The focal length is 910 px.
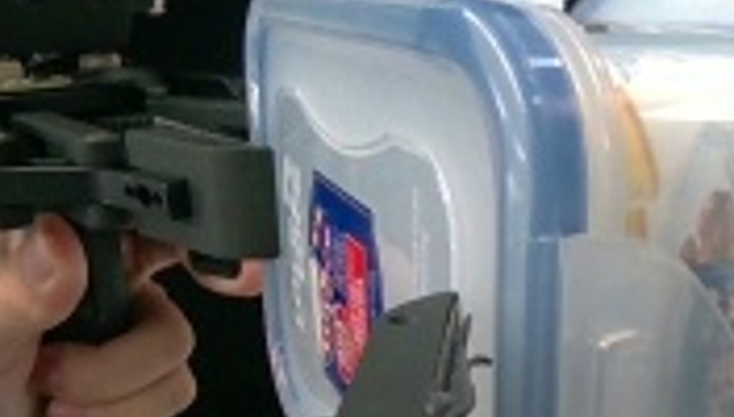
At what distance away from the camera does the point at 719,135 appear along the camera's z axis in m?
0.10

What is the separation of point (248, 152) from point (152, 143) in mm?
26

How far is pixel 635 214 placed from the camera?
9.2 centimetres

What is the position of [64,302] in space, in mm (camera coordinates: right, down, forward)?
(-74, 24, 242)

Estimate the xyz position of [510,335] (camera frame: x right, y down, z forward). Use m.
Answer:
(0.015, 0.013, 0.090)

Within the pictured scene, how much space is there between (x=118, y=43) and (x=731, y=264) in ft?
0.70

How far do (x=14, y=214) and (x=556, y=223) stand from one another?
16.5 centimetres

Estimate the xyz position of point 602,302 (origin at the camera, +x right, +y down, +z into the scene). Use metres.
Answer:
(0.024, 0.009, 0.090)

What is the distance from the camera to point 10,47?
0.26 metres

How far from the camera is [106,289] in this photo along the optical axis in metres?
0.27

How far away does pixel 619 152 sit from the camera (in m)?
0.09

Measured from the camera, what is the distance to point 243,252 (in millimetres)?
193

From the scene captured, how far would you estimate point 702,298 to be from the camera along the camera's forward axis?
0.318 ft

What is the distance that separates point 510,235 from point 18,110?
7.55 inches

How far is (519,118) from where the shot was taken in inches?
3.58

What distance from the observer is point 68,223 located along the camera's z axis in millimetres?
242
